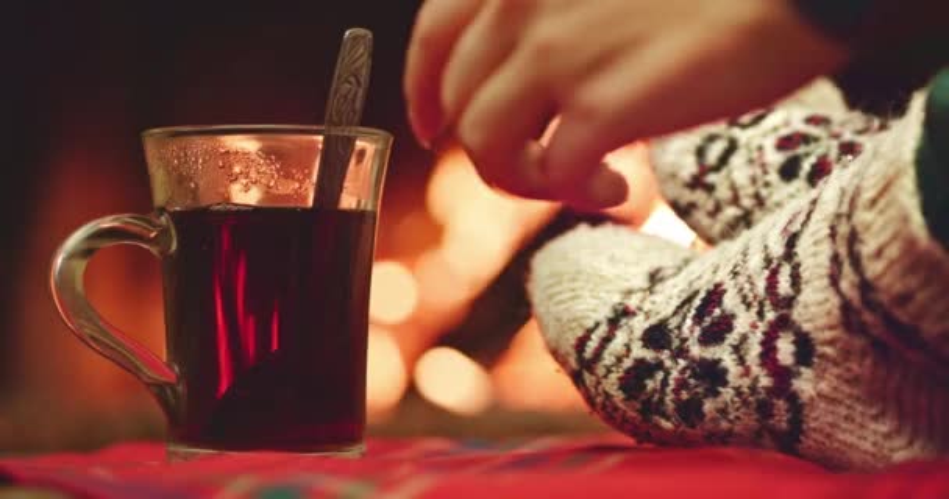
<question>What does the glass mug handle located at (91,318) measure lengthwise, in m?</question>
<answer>0.074</answer>
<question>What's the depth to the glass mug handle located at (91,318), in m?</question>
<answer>0.662</answer>
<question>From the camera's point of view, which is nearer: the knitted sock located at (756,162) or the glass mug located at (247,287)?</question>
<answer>glass mug</answer>
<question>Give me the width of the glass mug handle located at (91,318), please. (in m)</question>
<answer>0.045</answer>
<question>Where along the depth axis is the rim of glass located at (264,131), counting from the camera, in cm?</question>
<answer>64.8</answer>
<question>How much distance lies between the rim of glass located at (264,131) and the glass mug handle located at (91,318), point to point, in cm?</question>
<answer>9.0</answer>
